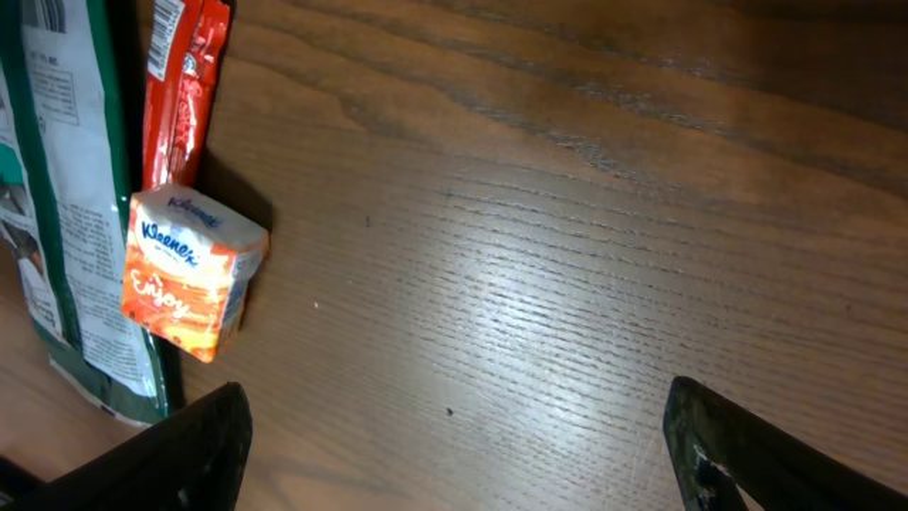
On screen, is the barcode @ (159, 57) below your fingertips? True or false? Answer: false
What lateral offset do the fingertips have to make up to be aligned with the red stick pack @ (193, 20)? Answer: left: 10.2 cm
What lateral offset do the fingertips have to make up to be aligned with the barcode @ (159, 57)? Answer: left: 12.0 cm
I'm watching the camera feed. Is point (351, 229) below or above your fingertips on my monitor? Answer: above
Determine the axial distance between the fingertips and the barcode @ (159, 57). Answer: 13.2 cm
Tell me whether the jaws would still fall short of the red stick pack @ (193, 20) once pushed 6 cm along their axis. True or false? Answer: true
